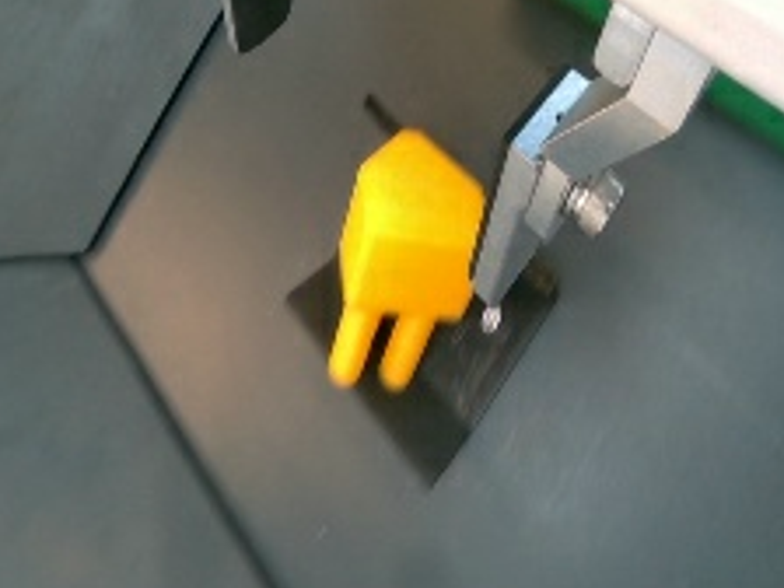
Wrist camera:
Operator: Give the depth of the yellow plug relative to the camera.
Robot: Approximately 248mm.
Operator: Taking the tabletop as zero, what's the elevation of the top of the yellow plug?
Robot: It reaches 113mm.
